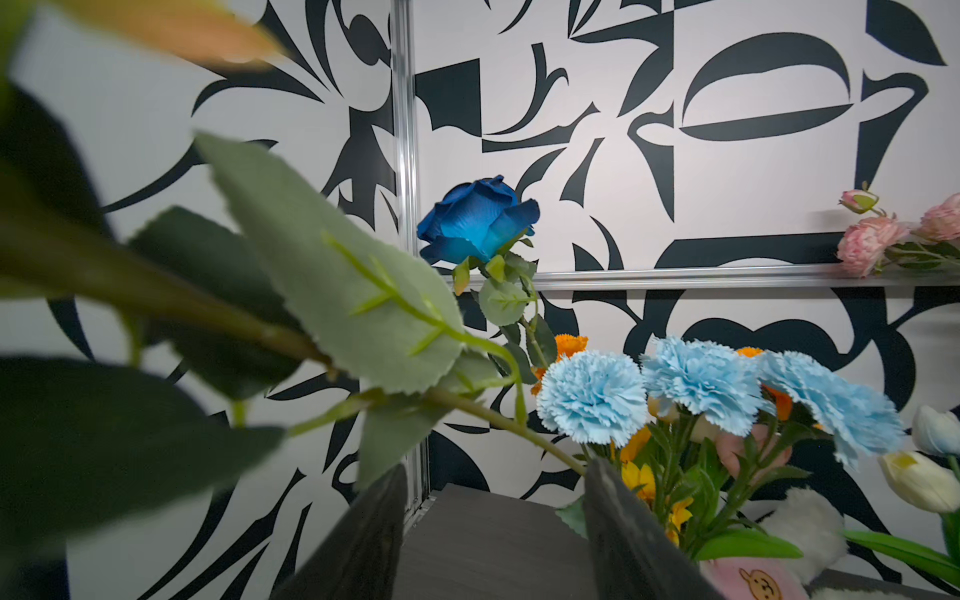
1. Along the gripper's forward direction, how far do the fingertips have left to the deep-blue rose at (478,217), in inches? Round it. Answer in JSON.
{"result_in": 5}
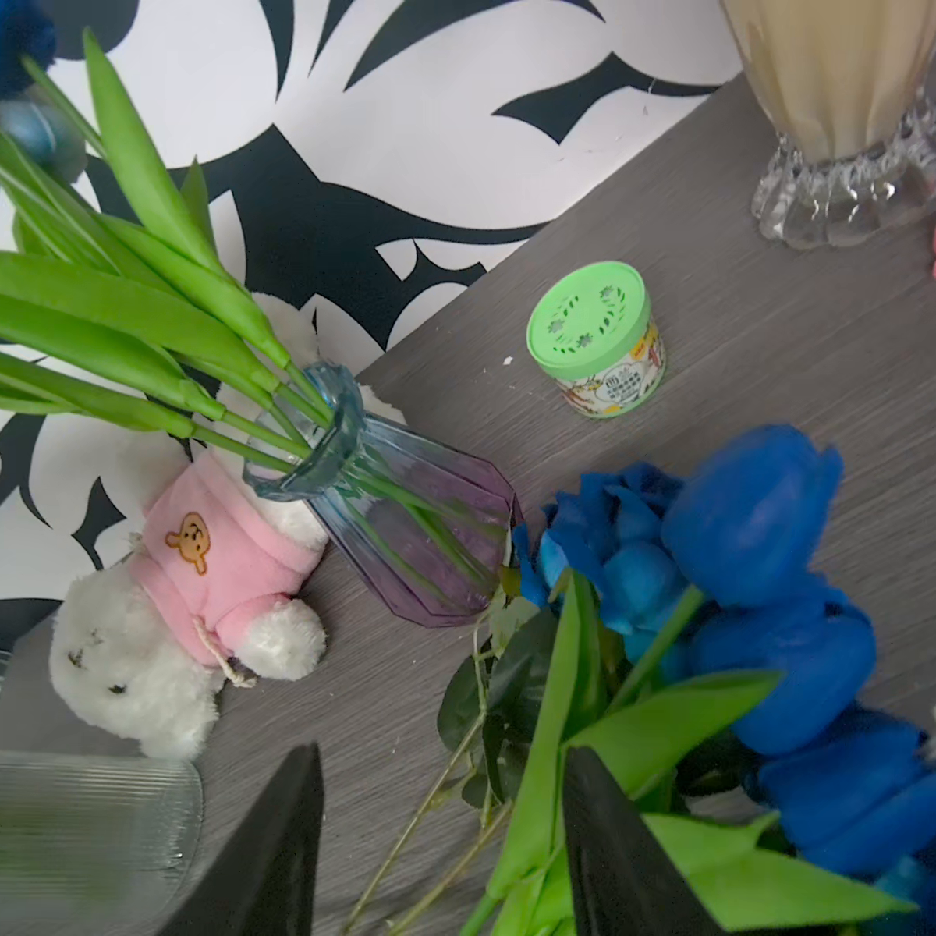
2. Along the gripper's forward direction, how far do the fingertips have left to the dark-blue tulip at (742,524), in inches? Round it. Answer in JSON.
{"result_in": 2}
